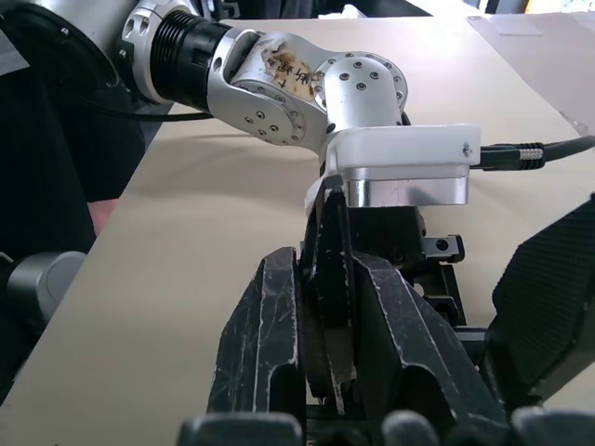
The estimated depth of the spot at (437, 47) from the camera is 45.0 centimeters.
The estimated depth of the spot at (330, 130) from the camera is 19.4 centimeters.
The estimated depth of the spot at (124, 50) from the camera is 22.5 centimeters.
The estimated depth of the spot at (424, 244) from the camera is 14.9 centimeters.
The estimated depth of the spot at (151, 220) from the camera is 24.8 centimeters.
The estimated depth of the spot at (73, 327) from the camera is 19.3 centimeters.
